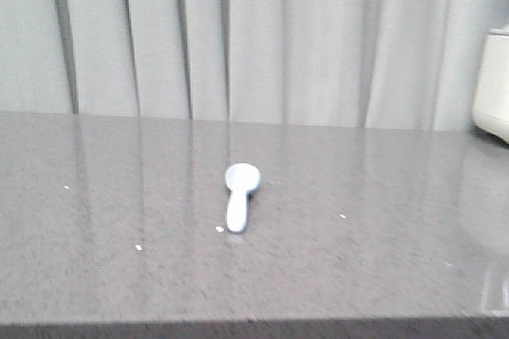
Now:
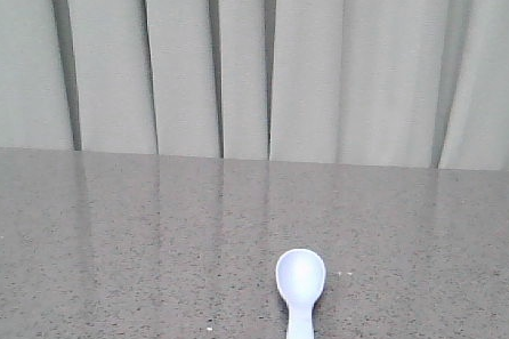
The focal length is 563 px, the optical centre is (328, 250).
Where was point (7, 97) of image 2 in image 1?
[19, 71]
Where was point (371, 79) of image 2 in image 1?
[308, 57]
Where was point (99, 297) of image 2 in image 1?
[107, 191]
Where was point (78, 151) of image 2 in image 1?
[76, 114]
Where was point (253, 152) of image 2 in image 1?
[216, 115]
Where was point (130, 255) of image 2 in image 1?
[125, 172]
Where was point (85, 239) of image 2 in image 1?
[91, 164]
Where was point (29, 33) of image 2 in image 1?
[36, 20]
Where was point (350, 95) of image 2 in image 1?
[293, 69]
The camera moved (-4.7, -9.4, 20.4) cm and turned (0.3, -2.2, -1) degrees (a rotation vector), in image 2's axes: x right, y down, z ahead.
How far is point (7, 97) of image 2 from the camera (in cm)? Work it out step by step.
Same point in image 1: (19, 71)
Lens distortion: small
Corrected for the turn = (19, 71) rotated by (-0.3, 2.2, 1) degrees = (50, 73)
Parallax in x = 50 - 7 = 43 px
Pixels from centre = 50 - 328 = -278 px
Depth = (focal length × move right - pixels from centre × move ahead) / parallax = (563 × (-4.7) - (-278) × 20.4) / 43 = (-2646.1 - (-5671.2)) / 43 = 3025.1 / 43 = 70.4 cm
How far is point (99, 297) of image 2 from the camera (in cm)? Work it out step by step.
Same point in image 1: (107, 191)
Lens distortion: small
Corrected for the turn = (107, 191) rotated by (-0.3, 2.2, 1) degrees = (133, 191)
Parallax in y = 191 - 297 = -106 px
Pixels from centre = 191 - 250 = -59 px
Depth = (focal length × move down - pixels from centre × move ahead) / parallax = (563 × (-9.4) - (-59) × 20.4) / (-106) = (-5292.2 - (-1203.6)) / (-106) = -4088.6 / (-106) = 38.6 cm
